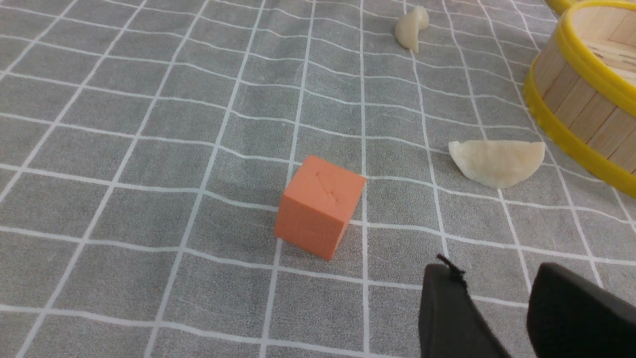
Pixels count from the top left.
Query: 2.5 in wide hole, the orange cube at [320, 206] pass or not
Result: yep
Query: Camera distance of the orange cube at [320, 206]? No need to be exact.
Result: around 9 in
